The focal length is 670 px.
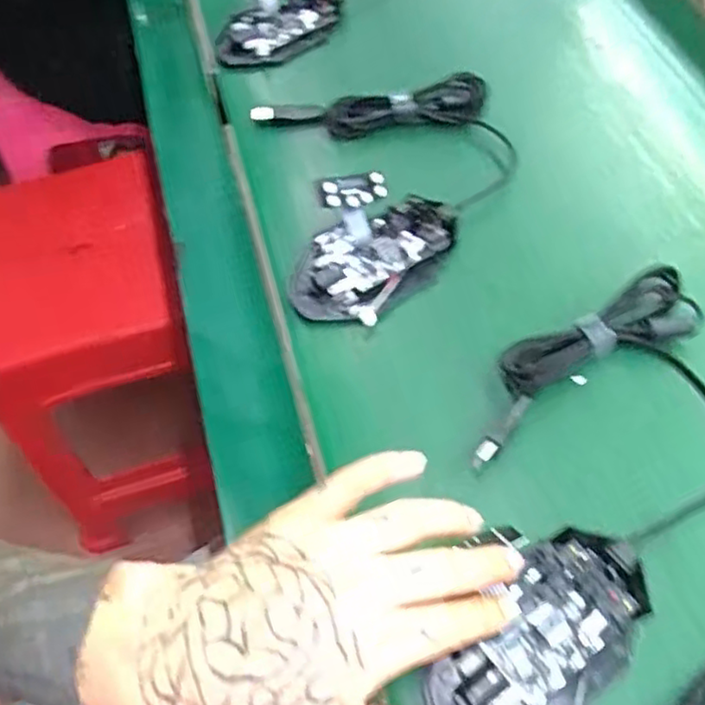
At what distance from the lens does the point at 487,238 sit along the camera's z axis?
17.31 inches

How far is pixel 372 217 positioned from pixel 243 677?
296mm

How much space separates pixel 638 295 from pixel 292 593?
0.270m

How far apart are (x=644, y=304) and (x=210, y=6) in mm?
465

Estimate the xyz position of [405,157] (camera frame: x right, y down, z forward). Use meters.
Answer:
(0.038, -0.141, 0.486)

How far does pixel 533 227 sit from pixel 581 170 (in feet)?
0.229

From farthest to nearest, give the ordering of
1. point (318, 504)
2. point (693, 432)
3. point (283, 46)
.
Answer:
1. point (283, 46)
2. point (693, 432)
3. point (318, 504)

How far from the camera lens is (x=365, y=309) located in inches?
16.33

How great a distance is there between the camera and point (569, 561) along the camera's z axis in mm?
322

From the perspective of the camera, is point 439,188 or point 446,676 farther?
point 439,188

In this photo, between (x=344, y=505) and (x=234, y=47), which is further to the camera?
(x=234, y=47)

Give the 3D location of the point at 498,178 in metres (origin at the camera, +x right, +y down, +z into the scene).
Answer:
(0.102, -0.121, 0.470)

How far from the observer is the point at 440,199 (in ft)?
1.485

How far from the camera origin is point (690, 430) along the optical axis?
0.368 metres

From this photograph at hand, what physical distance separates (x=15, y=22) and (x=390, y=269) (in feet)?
2.373

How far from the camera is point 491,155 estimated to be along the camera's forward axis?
48.3 centimetres

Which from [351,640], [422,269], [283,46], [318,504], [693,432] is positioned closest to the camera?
[351,640]

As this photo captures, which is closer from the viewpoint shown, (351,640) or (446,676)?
(351,640)

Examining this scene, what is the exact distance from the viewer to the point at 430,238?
432 millimetres

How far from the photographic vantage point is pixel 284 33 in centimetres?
56.9

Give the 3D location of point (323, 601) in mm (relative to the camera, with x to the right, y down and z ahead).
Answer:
(-11, 91, 247)

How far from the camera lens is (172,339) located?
78.3cm

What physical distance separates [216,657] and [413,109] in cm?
41.0
